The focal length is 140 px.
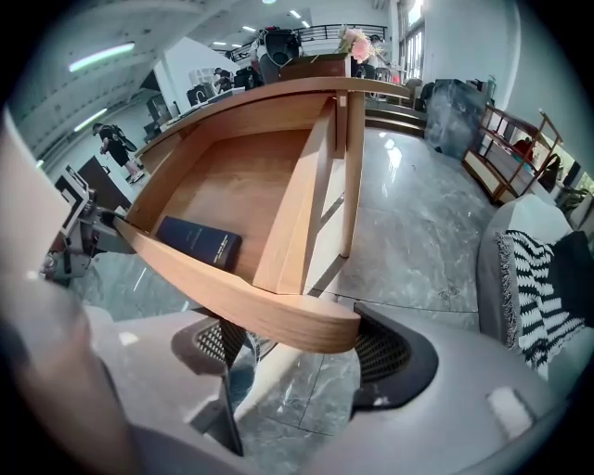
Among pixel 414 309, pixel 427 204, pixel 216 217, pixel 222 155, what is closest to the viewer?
pixel 216 217

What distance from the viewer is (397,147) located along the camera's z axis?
99.5cm

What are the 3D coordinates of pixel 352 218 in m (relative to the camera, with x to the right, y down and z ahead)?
(0.134, -0.041, 0.337)

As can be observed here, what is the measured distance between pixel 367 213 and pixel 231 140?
0.547 m

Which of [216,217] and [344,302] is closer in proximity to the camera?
[216,217]

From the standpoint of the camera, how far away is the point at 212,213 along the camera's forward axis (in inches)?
7.47

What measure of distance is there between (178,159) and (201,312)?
343mm

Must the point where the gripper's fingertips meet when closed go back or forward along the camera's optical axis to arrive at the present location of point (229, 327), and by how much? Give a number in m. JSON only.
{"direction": "back", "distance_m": 0.024}

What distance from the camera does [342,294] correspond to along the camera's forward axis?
1.254ft

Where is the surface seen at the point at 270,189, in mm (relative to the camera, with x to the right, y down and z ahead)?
(-39, -62, 186)

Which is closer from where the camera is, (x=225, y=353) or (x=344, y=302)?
(x=225, y=353)

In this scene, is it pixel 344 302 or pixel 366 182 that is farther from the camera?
pixel 366 182

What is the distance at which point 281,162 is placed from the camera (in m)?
0.207

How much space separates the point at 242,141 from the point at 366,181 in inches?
25.81

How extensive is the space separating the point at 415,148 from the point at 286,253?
5.467 ft

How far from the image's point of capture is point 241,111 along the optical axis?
0.739 feet

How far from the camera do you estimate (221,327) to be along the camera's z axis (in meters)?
0.074

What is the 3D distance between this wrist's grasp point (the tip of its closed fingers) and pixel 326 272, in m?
0.343

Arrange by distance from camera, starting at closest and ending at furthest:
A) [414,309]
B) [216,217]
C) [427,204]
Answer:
[216,217], [414,309], [427,204]

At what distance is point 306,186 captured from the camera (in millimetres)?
93

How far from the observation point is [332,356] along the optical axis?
0.967 feet

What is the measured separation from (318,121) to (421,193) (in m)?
0.807

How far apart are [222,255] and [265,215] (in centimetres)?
6.9

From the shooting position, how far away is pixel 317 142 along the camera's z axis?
4.48 inches

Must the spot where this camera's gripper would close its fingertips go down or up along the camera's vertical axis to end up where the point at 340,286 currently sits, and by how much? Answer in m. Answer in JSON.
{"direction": "down", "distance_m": 0.103}

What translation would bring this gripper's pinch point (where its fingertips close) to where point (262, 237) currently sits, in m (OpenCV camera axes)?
(-0.035, -0.049, 0.048)

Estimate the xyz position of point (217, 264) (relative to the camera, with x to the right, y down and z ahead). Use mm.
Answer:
(-84, 31, 130)
